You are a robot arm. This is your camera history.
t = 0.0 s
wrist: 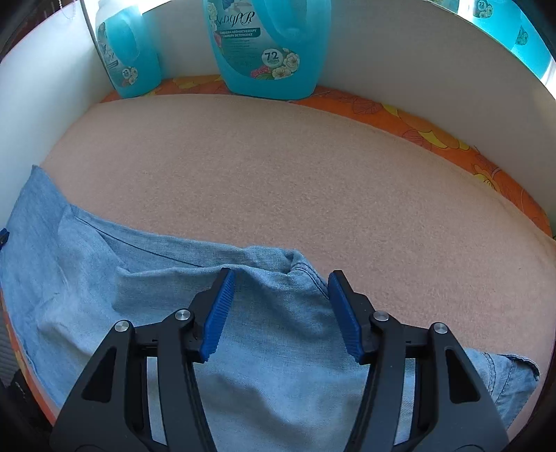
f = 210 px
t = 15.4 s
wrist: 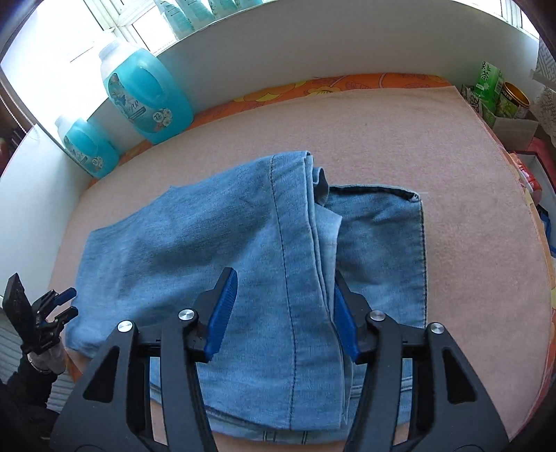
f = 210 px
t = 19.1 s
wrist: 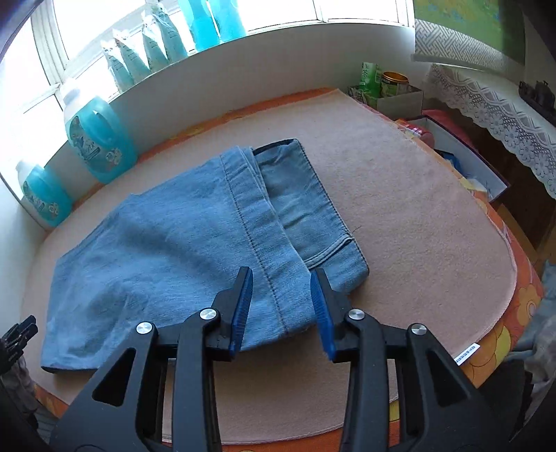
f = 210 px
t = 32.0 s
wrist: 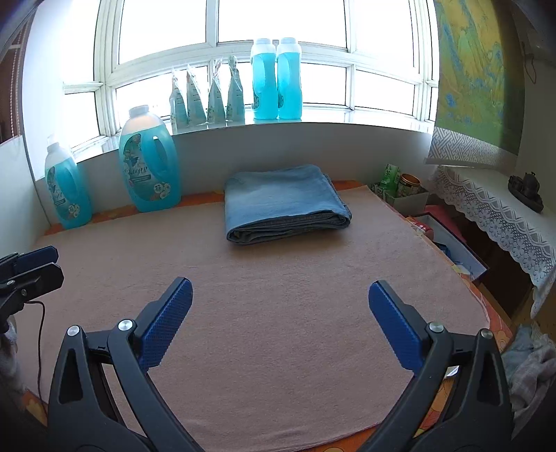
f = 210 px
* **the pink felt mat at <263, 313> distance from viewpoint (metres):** 0.263
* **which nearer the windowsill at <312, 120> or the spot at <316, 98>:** windowsill at <312, 120>
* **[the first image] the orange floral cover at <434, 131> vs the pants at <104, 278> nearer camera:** pants
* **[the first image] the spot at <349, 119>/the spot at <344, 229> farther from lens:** spot at <349, 119>
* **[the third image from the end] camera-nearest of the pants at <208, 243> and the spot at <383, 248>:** spot at <383, 248>
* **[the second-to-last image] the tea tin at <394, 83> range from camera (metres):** 0.386
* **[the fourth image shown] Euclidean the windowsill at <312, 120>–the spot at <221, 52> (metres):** 0.748
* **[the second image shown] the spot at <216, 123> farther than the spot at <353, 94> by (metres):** 0.078
